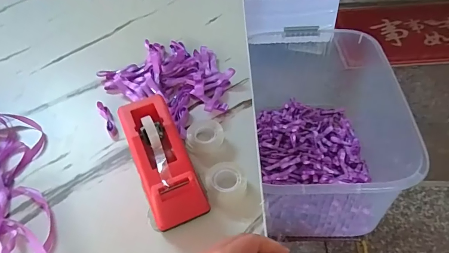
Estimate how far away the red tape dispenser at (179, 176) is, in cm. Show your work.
Opposite edges: (137, 101), (185, 221)
Real span ≈ 15.2 cm
Apparent span = √((185 - 137)² + (221 - 101)²) = 129 px
Focal length ≈ 340 px
Depth = focal length × real span / apparent span = 340 × 15.2 / 129 = 40.1 cm
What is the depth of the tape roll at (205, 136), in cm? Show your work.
Opposite edges: (186, 136), (224, 136)
Real span ≈ 5.0 cm
Apparent span = 224 - 186 = 38 px
Depth = focal length × real span / apparent span = 340 × 5.0 / 38 = 44.7 cm
